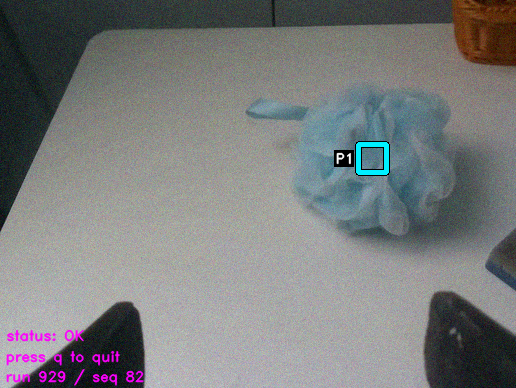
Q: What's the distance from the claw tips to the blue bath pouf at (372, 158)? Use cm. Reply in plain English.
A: Distance from the fingertips to the blue bath pouf at (372, 158): 23.5 cm.
